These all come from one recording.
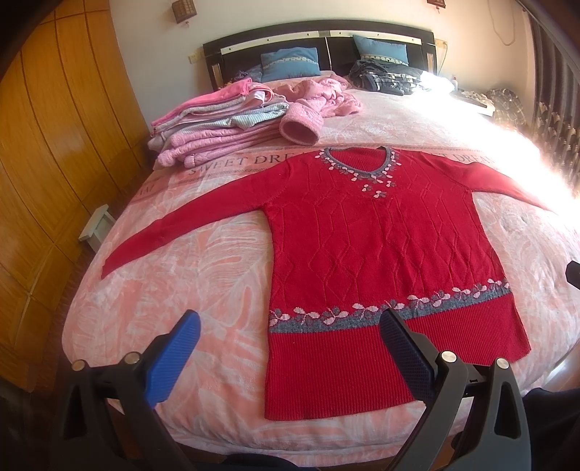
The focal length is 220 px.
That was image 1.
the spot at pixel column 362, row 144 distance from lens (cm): 55.9
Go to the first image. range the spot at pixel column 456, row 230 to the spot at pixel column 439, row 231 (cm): 4.0
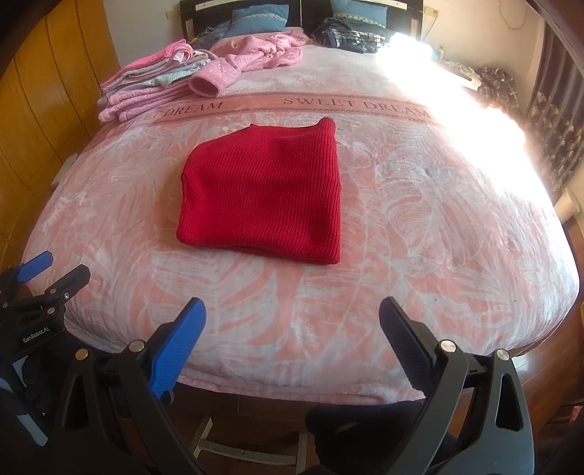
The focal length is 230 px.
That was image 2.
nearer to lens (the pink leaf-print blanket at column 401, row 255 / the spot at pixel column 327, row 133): pink leaf-print blanket at column 401, row 255
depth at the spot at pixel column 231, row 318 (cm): 23.4
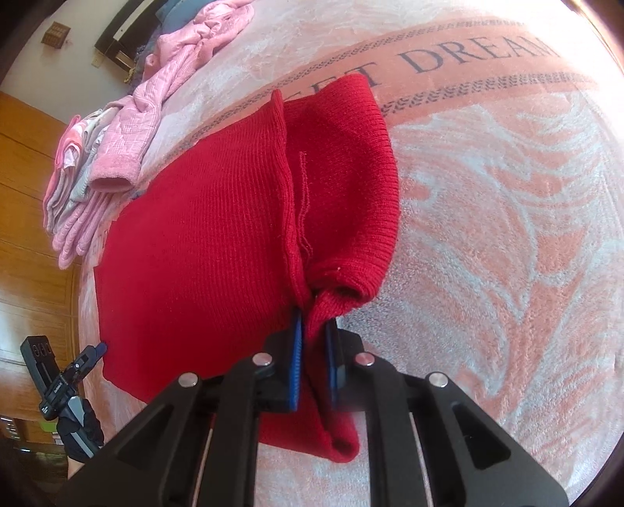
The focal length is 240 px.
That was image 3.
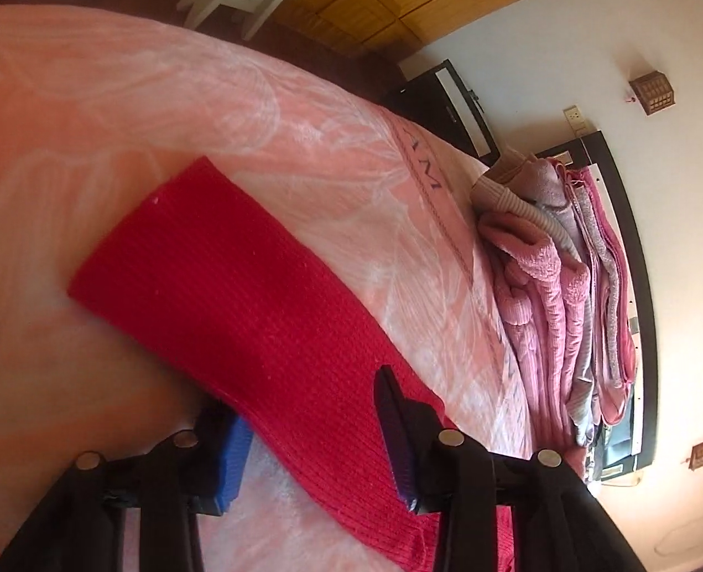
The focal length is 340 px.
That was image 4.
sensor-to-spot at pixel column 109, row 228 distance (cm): 8.7
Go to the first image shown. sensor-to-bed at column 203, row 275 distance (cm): 33.9
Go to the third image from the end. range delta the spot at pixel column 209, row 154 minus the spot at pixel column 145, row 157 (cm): -10.4
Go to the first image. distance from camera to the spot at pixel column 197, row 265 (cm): 35.5
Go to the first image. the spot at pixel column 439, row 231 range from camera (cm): 32.0
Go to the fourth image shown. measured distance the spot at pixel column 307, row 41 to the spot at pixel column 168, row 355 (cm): 151.4
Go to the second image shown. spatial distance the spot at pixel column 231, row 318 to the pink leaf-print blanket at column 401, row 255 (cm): 22.5
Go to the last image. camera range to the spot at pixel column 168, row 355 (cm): 8.9
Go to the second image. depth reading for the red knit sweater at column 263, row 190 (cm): 28.8
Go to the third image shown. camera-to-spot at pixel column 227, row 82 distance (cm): 26.0
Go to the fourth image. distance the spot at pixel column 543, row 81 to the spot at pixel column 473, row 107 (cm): 60.1
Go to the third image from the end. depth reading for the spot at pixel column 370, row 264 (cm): 26.6
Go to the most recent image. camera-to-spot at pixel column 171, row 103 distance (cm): 12.1
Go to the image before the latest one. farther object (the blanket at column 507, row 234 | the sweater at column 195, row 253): sweater
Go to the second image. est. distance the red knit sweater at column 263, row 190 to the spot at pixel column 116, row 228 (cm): 28.3
